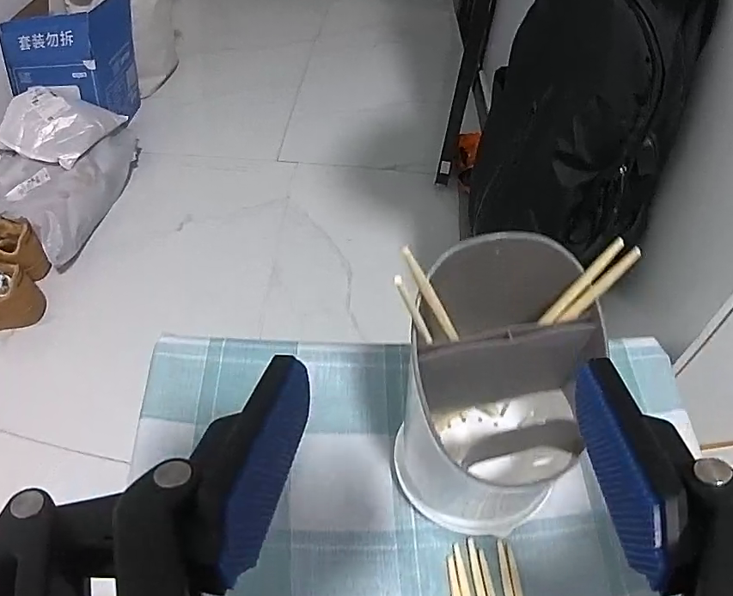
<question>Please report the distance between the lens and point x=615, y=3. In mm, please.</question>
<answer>It's about 366 mm away.</answer>
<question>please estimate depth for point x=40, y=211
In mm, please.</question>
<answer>906 mm, roughly.</answer>
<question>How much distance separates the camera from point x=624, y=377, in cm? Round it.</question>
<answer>Maybe 42 cm.</answer>
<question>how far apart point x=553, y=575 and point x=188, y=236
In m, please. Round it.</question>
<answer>The distance is about 0.95 m.</answer>
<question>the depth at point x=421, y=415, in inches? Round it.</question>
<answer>10 in.</answer>
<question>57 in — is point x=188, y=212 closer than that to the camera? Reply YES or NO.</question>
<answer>YES</answer>
